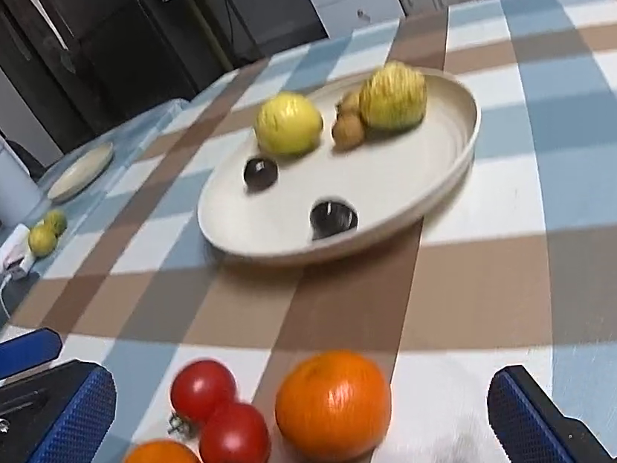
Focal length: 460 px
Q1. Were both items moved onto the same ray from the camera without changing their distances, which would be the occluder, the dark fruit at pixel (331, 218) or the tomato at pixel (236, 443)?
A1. the tomato

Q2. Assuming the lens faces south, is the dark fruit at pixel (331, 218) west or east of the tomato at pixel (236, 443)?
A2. west

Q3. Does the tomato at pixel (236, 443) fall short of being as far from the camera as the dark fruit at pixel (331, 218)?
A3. yes

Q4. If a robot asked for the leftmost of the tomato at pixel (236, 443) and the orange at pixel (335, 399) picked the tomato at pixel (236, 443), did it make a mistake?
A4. no

